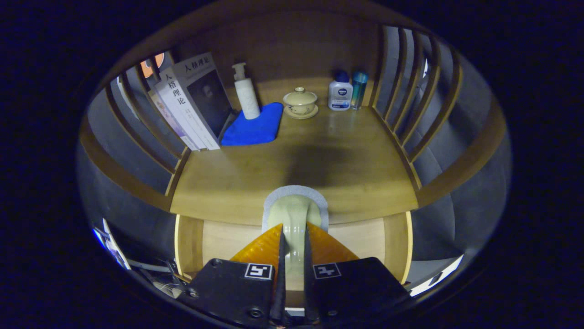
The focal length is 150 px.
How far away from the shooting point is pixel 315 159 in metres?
0.279

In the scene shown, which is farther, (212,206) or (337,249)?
(212,206)

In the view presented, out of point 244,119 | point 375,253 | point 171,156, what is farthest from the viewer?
point 244,119

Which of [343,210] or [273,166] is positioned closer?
[343,210]

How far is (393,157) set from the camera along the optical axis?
0.865 feet

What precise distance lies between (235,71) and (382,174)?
432mm

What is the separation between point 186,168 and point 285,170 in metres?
0.257

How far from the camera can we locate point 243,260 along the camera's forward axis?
71 millimetres

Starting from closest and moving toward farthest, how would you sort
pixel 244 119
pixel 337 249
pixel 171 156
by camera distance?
1. pixel 337 249
2. pixel 171 156
3. pixel 244 119

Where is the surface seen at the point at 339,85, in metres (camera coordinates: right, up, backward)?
(0.103, 0.221, -0.286)

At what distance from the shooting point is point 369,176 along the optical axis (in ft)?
0.807

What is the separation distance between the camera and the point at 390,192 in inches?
8.73

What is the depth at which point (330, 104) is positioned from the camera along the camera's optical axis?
350 mm

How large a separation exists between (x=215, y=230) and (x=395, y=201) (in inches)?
16.68

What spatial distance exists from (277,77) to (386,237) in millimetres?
516

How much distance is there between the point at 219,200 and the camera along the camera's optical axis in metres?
0.242

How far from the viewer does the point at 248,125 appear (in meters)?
0.336

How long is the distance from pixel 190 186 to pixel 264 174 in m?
0.181

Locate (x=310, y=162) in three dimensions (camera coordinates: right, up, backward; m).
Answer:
(0.026, 0.010, -0.276)

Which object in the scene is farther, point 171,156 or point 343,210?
point 171,156

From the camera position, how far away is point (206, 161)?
302mm

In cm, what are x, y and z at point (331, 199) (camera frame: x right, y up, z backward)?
(5.8, -6.1, -23.0)

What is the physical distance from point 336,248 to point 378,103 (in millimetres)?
407
